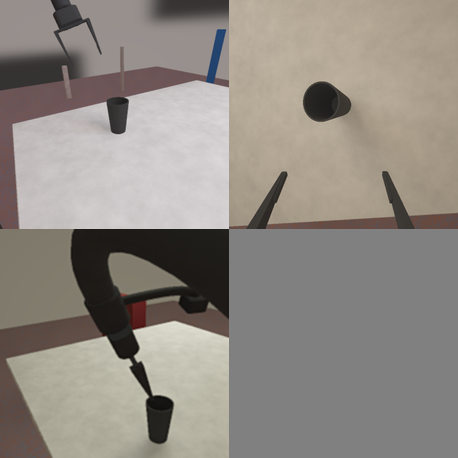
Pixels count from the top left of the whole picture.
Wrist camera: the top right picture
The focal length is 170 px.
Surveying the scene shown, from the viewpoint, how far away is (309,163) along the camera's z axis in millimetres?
420

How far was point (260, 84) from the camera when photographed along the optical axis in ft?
1.542

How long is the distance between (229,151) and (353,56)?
0.453 meters

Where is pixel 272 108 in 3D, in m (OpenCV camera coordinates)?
(-0.190, -0.017, 0.457)

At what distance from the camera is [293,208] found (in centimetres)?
43.4

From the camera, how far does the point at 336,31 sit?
400 mm

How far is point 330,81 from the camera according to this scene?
0.404 meters

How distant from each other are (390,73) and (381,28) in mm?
99

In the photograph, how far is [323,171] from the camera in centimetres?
40.9

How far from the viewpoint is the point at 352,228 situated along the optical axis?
1.312 meters

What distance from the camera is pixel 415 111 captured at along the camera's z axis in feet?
1.131

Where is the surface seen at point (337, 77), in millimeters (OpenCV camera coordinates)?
(-13, -87, 398)

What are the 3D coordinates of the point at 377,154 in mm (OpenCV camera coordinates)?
(73, 87, 368)

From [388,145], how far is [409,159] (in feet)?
0.153

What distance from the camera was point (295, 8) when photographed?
43.6 cm

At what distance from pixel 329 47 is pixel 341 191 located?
33.8cm

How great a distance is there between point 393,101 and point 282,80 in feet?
0.934
